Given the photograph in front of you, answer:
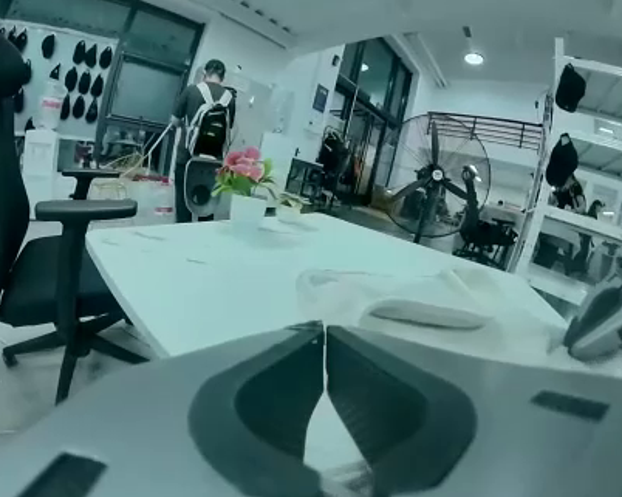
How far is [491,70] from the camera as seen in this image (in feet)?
13.967

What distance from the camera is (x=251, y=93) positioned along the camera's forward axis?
240.1 cm

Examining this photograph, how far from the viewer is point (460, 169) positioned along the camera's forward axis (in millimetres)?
1277

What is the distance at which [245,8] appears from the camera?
79.94 inches

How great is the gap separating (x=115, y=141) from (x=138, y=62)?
1005mm

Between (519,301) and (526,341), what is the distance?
197 millimetres

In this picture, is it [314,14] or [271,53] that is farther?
[271,53]

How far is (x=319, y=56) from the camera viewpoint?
3.155m

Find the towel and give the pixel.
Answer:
(424, 310)

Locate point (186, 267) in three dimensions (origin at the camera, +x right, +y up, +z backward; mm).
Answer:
(-145, -24, -260)

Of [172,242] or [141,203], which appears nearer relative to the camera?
[172,242]

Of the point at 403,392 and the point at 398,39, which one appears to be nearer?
the point at 403,392

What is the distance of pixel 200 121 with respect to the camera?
1505mm

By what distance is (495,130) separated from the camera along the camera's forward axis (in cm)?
502.9

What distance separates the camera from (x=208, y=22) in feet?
6.600

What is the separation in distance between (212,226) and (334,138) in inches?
162.89

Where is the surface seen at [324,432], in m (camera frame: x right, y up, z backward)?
(0.007, -0.113, -0.126)

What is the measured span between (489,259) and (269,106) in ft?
10.885
